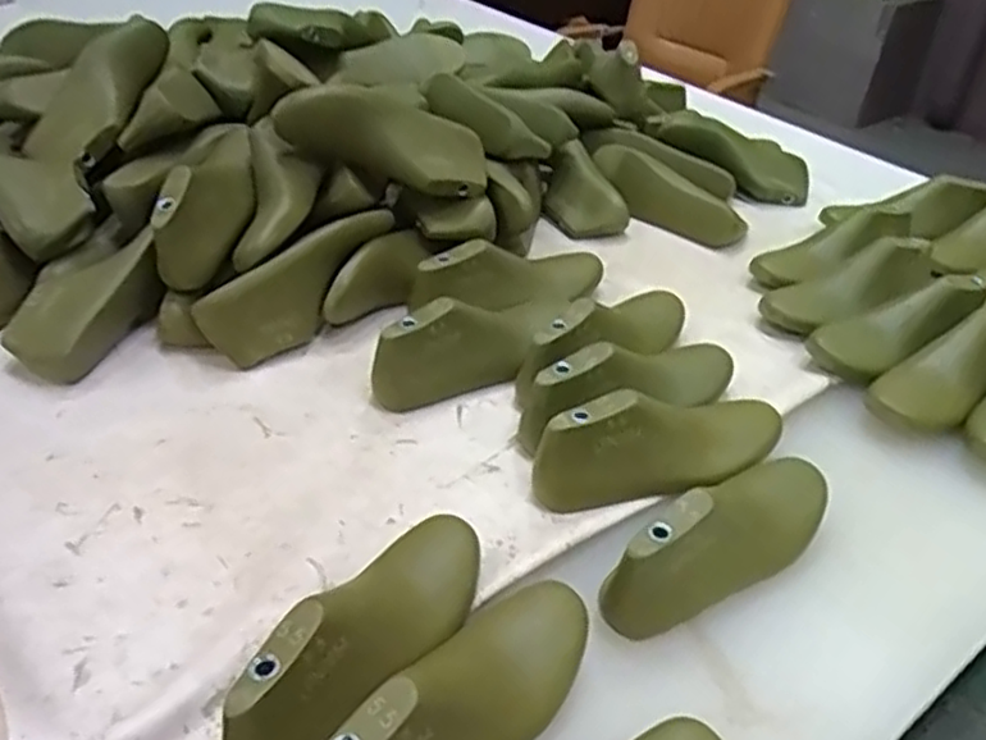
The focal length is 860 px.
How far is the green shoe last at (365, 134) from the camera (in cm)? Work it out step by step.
Edges: (275, 106), (486, 176)
Real span ≈ 22.9 cm
Span in the image = √((486 − 275)² + (176 − 106)²) = 222 px
Depth = focal length × real span ÷ span in the image = 860 × 22.9 ÷ 222 = 88.7 cm
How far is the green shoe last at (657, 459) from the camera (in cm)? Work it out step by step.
Edges: (532, 465), (781, 416)
Real span ≈ 21.1 cm
Span in the image = √((781 − 532)² + (465 − 416)²) = 254 px
Depth = focal length × real span ÷ span in the image = 860 × 21.1 ÷ 254 = 71.4 cm
